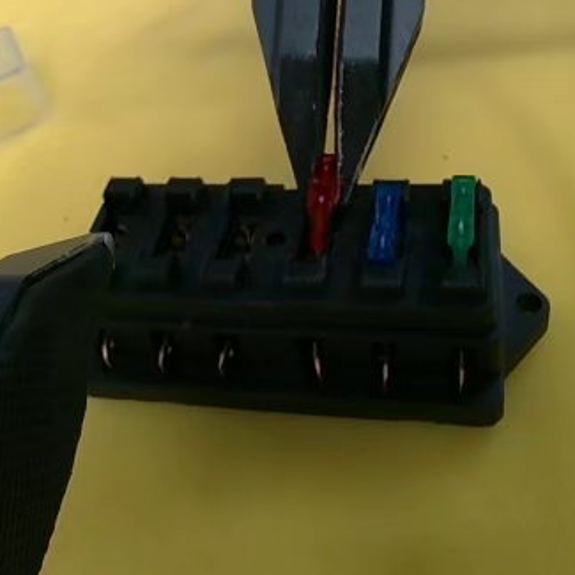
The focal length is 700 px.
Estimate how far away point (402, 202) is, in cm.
14.1
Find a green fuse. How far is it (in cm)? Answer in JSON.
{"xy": [464, 186], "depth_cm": 13.6}
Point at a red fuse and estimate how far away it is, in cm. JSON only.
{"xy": [322, 195], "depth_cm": 14.0}
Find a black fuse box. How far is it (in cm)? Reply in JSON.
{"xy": [220, 310], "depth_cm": 13.4}
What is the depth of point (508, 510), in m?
0.122
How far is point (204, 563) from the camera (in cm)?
12.5
